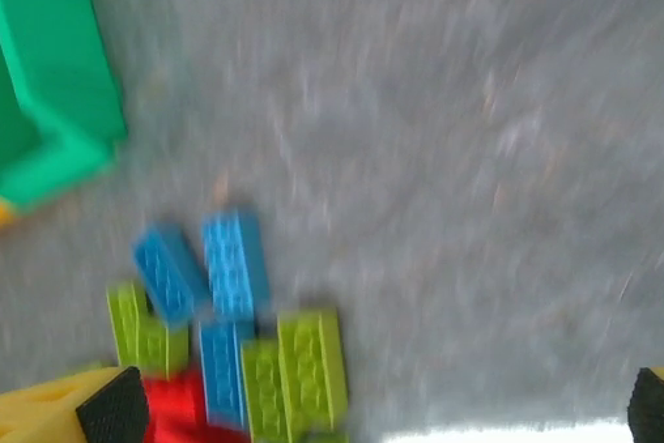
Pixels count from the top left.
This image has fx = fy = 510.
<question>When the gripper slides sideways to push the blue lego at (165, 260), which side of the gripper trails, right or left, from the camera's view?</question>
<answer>right</answer>
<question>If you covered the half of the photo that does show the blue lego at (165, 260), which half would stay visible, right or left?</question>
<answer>right</answer>
